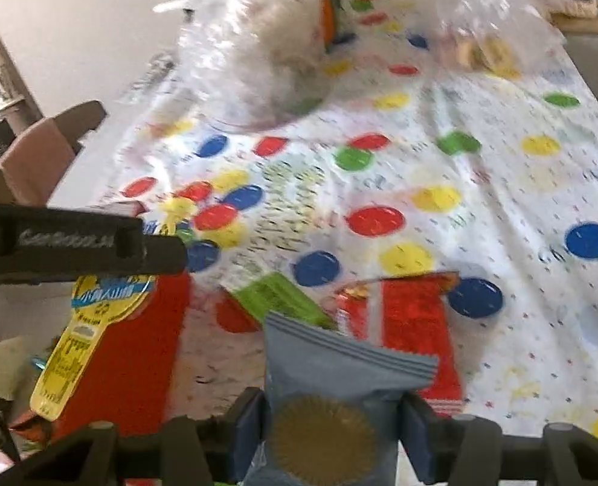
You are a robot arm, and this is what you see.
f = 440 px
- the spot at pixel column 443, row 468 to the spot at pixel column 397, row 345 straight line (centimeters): 21.3
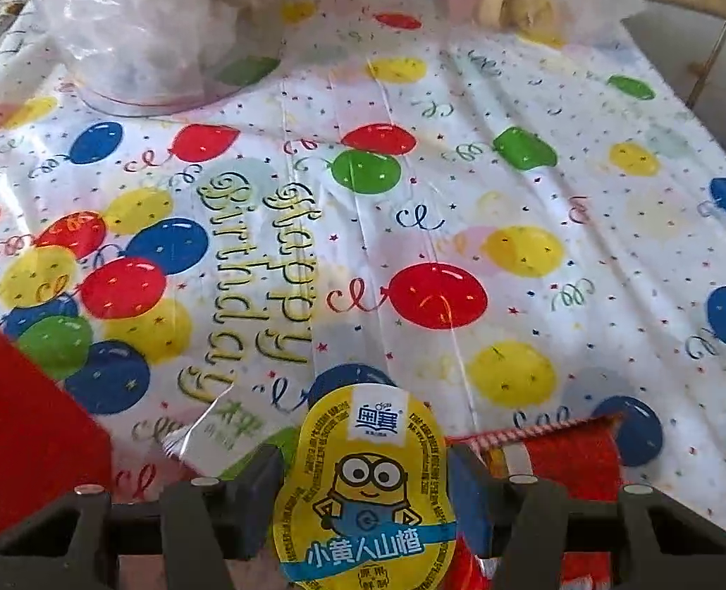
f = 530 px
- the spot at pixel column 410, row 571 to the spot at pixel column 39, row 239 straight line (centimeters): 29.9
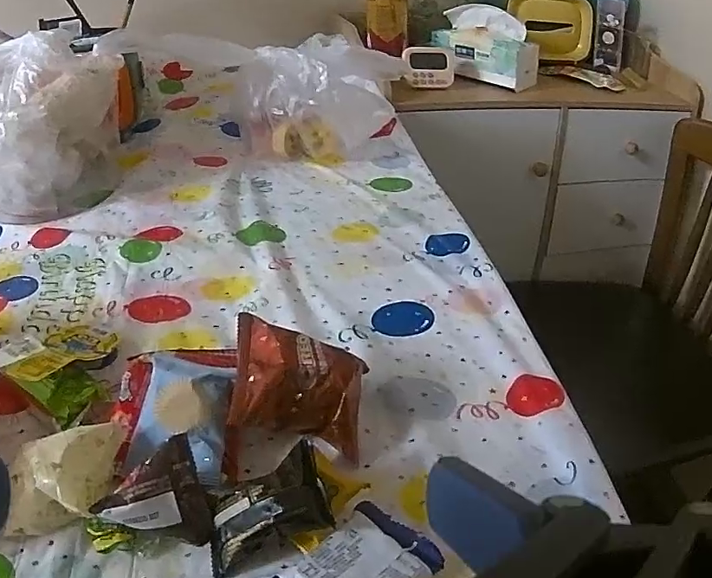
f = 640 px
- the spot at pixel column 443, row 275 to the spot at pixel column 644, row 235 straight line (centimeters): 73.1
